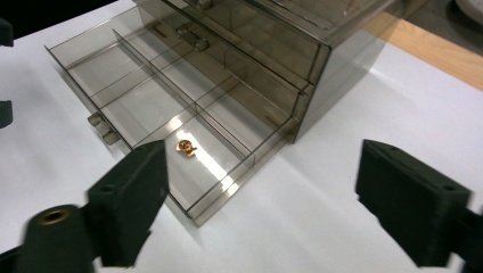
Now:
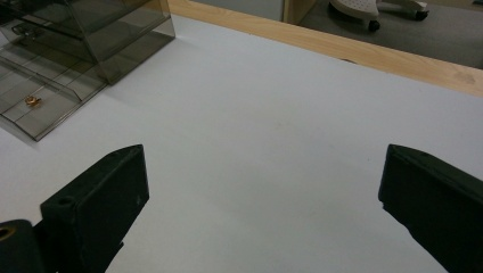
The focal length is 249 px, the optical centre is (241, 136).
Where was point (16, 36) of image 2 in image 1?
[154, 21]
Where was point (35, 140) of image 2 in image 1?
[196, 224]
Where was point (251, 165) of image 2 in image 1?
out of view
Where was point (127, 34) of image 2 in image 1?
[343, 78]
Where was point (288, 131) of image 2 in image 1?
out of view
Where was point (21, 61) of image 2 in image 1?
[158, 60]
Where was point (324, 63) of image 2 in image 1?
out of view
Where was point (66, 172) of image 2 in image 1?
out of view
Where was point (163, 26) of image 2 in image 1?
[371, 60]
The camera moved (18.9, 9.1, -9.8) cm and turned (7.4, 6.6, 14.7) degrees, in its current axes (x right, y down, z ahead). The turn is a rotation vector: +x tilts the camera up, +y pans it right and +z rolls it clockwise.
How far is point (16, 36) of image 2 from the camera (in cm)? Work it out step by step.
Match in image 1: (154, 21)
Lens distortion: small
Corrected for the turn = (154, 21) rotated by (-7.4, -6.6, -14.7) degrees = (102, 82)
Disparity in x = 102 − 16 = 86 px
Pixels from centre = 102 − 241 = -139 px
Depth = (focal length × move right − pixels from centre × move ahead) / disparity = (249 × 18.9 − (-139) × (-9.8)) / 86 = (4706.1 − 1362.2) / 86 = 3343.9 / 86 = 38.9 cm
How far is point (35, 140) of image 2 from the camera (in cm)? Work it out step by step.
Match in image 1: (196, 224)
Lens distortion: small
Corrected for the turn = (196, 224) rotated by (-7.4, -6.6, -14.7) degrees = (193, 278)
Disparity in x = 193 − 35 = 158 px
Pixels from centre = 193 − 241 = -48 px
Depth = (focal length × move right − pixels from centre × move ahead) / disparity = (249 × 18.9 − (-48) × (-9.8)) / 158 = (4706.1 − 470.4) / 158 = 4235.7 / 158 = 26.8 cm
